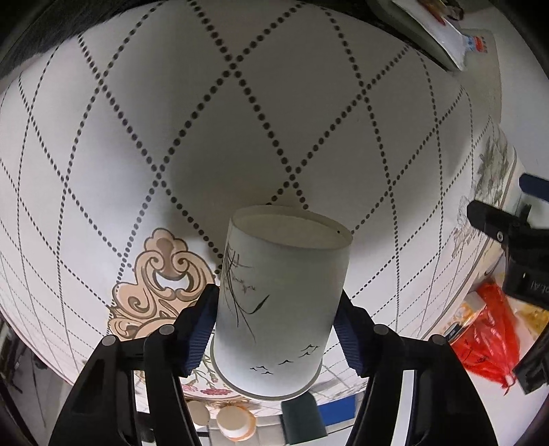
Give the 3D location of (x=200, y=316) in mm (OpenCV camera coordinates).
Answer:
(-32, 37, 85)

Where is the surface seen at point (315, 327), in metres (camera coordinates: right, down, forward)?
(0.018, 0.040, 0.083)

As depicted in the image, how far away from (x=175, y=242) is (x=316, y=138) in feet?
0.313

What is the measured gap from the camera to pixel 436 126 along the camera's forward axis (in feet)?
0.334

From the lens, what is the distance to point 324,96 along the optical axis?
0.283 feet

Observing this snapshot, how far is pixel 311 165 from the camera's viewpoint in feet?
0.344

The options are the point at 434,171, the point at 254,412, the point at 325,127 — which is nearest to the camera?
the point at 325,127

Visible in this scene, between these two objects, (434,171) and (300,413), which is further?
(300,413)

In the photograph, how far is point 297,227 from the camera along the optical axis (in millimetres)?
88

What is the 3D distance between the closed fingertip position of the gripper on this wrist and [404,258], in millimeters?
121

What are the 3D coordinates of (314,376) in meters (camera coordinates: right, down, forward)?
(0.024, 0.082, 0.100)

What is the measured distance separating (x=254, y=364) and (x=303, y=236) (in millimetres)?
62

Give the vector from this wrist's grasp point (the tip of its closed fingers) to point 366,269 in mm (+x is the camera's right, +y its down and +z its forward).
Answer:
(74, -8, 26)

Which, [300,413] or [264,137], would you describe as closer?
[264,137]

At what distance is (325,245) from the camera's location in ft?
0.251

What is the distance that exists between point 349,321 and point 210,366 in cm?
19.0

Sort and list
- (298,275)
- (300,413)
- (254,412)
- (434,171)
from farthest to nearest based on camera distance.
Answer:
(254,412) > (300,413) > (434,171) > (298,275)

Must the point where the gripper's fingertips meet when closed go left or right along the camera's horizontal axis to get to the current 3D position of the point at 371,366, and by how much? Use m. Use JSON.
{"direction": "right", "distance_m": 0.035}

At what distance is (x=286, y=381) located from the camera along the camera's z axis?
0.285 feet

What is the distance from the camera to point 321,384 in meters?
0.305

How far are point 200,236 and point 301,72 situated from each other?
10.1cm

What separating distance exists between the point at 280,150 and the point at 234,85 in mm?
39

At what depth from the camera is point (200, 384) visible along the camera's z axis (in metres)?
0.226

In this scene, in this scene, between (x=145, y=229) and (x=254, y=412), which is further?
(x=254, y=412)

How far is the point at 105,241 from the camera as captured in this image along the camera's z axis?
102 mm

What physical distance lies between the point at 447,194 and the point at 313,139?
13.6cm

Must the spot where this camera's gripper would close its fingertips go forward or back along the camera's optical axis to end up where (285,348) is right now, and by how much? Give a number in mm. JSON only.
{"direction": "back", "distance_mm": 49}
